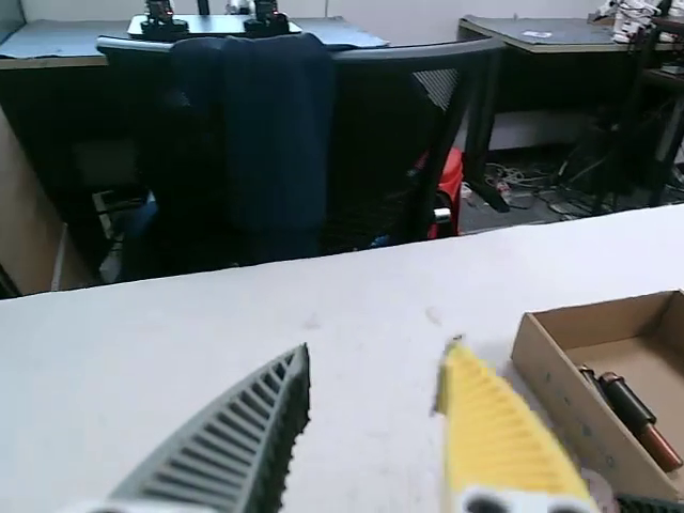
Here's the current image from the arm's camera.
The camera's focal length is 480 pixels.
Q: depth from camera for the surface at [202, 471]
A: 0.082 metres
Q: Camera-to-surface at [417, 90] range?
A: 0.589 metres
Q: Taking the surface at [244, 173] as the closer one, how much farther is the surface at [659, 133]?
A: 1.506 metres
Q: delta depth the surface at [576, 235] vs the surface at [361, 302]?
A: 0.103 metres
